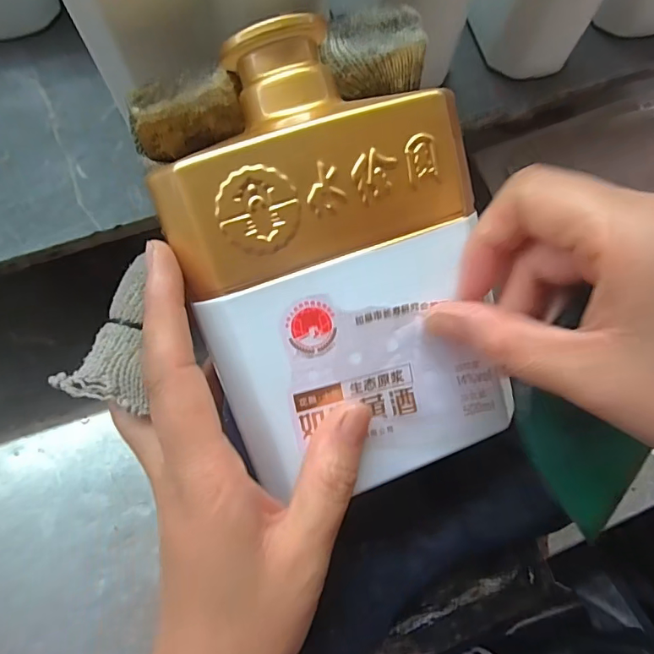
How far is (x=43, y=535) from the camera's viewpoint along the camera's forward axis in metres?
0.308

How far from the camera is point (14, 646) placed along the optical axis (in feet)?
0.928

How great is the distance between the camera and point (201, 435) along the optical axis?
153 mm

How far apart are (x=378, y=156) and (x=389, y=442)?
10.4cm

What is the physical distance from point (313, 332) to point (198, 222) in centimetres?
5.4

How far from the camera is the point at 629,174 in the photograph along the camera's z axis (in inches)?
15.86

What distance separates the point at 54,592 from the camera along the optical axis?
29.5cm

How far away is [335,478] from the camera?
16.3cm

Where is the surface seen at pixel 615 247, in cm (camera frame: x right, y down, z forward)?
(7.8, -2.1, 12.8)

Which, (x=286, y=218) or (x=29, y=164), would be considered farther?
(x=29, y=164)

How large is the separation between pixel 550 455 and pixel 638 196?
89 mm

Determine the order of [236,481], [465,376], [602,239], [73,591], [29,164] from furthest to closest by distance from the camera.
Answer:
[73,591], [29,164], [465,376], [236,481], [602,239]

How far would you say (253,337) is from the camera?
0.541 ft

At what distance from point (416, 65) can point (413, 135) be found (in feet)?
0.156

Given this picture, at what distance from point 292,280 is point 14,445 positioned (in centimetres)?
28.9

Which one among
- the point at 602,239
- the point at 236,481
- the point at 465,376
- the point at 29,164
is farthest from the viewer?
the point at 29,164

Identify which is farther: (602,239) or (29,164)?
(29,164)

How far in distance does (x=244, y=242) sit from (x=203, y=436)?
6.4 centimetres

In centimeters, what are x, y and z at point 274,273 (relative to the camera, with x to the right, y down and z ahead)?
(-1.8, -1.8, 16.1)

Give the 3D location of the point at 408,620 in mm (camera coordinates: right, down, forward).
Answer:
(38, 137, 221)

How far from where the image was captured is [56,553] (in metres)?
0.304

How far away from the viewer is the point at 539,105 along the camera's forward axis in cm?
27.7
